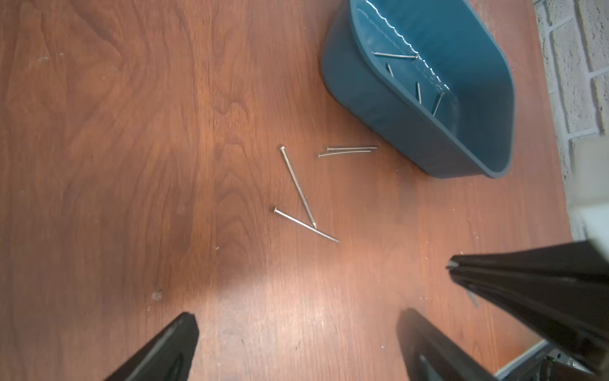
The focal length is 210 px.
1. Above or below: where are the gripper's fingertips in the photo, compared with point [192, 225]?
below
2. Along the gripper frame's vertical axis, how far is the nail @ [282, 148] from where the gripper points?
up by 0.036 m
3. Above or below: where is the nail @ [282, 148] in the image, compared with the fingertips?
above
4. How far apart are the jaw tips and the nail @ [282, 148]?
0.128 m
